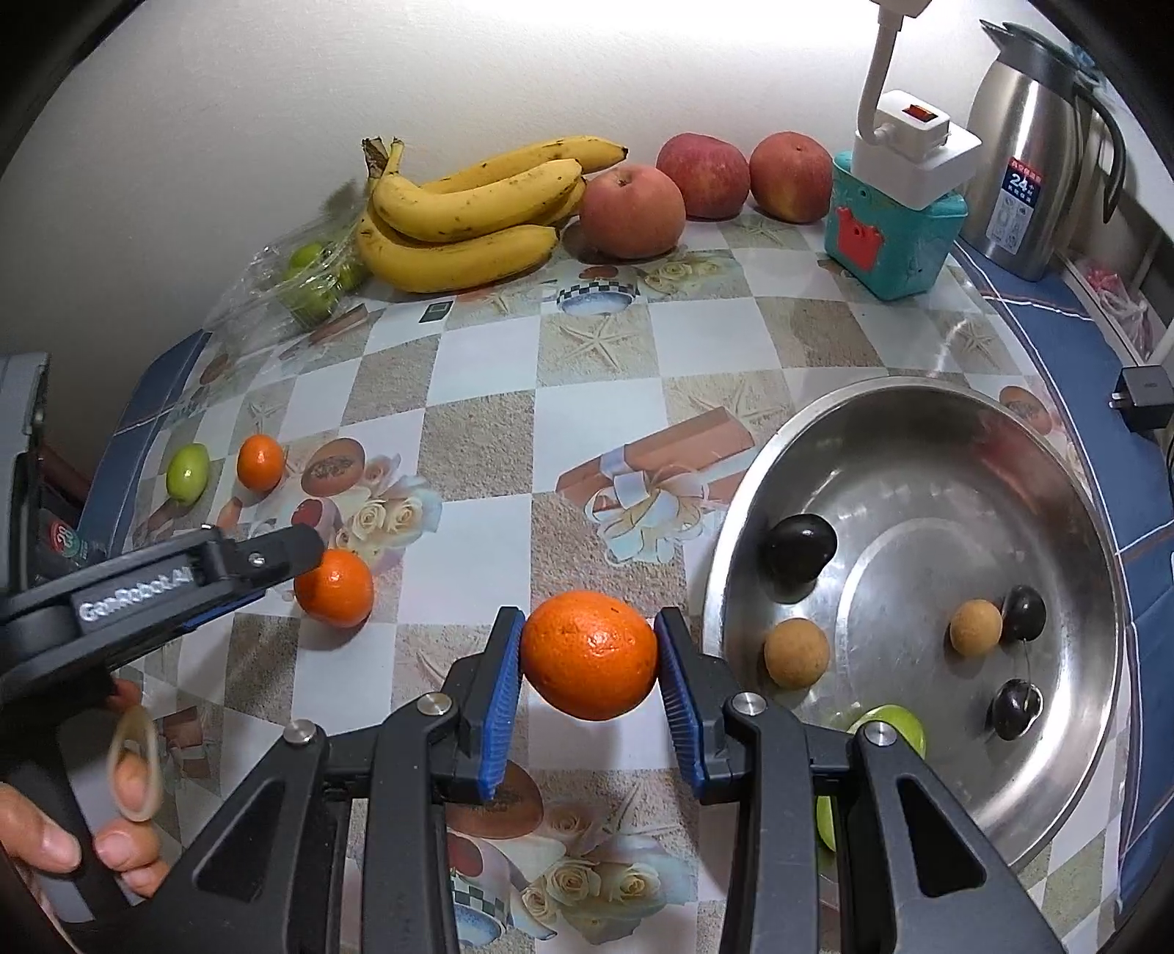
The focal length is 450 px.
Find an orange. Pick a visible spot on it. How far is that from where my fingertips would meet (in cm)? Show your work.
Where the fingertips would meet: at (588, 628), depth ≈ 12.9 cm
Orange: at (588, 650), depth ≈ 9.9 cm
Ahead = object depth - fingertip depth = 9.9 - 12.9 = -3.0 cm
Right of the fingertips ≈ 0.0 cm
Down from the fingertips ≈ -0.3 cm
Straight-line distance = √(ahead² + right² + down²) = √((-3.0)² + 0.0² + (-0.3)²) = 3.0 cm
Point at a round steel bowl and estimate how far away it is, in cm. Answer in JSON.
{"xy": [947, 505], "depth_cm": 16.8}
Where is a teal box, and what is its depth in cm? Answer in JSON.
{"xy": [894, 246], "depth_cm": 19.2}
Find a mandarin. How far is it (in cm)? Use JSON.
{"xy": [258, 459], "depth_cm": 22.7}
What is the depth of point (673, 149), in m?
0.258
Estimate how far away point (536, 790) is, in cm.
15.2
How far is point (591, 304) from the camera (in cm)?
25.9
